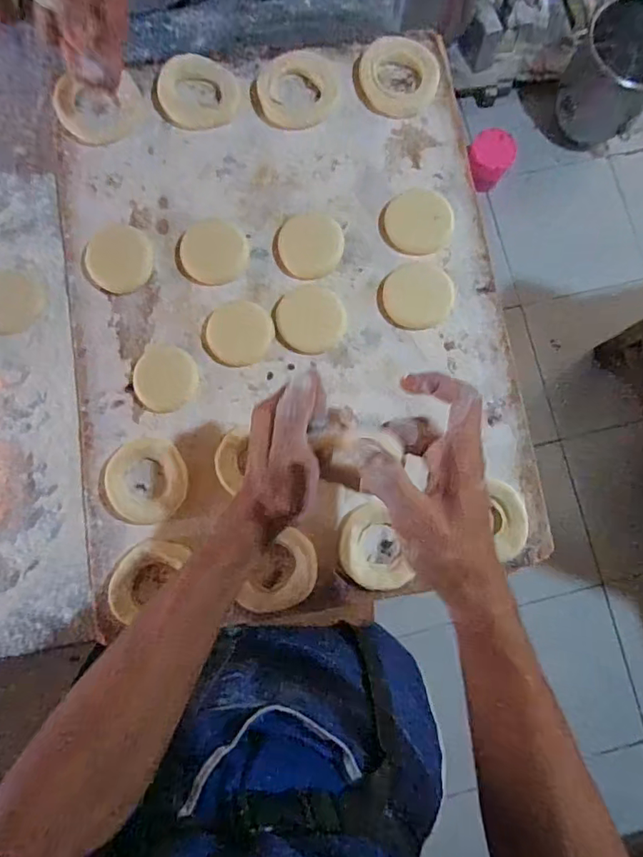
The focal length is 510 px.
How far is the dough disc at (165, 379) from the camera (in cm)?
47.7
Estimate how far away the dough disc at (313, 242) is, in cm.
49.7
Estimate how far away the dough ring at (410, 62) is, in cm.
52.3
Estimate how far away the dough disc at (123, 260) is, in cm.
49.2
